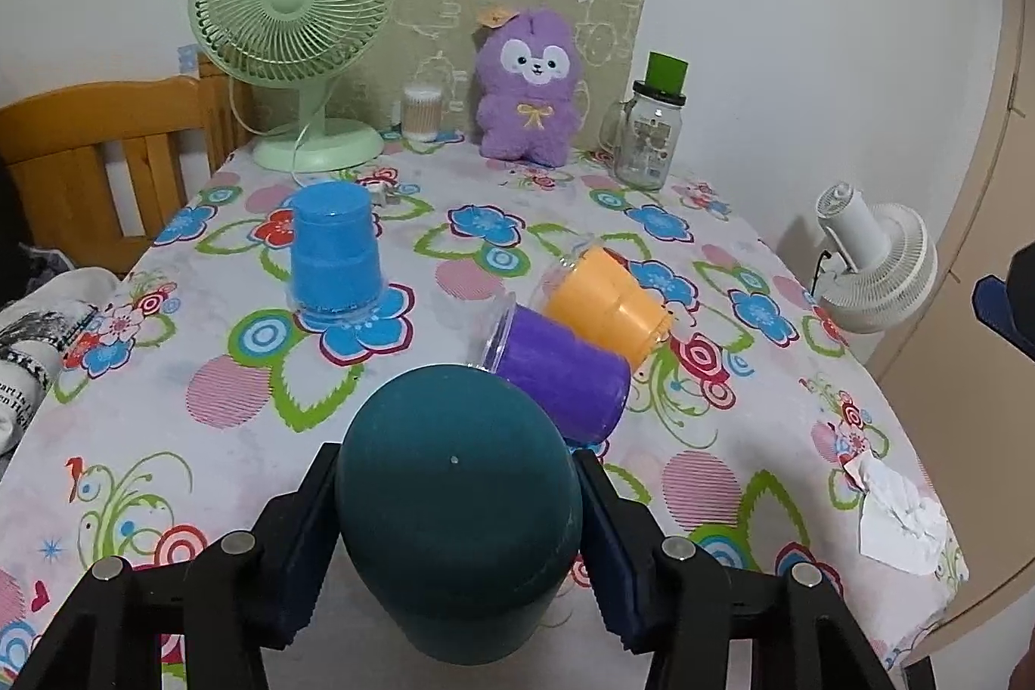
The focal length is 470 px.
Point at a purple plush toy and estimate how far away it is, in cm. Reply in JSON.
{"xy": [526, 66], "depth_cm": 51.8}
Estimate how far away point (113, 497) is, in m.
0.192
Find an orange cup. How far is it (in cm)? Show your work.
Location: (593, 295)
Endpoints: (558, 268), (651, 350)
Apparent size = sqrt((651 - 558)**2 + (350 - 268)**2) = 124 px
Actual size ~ 7.6 cm
Distance = focal length * actual size / apparent size = 470 * 7.6 / 124 = 28.8 cm
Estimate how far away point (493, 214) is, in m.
0.460
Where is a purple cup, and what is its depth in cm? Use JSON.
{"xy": [577, 380], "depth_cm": 22.3}
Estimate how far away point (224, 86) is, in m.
0.536
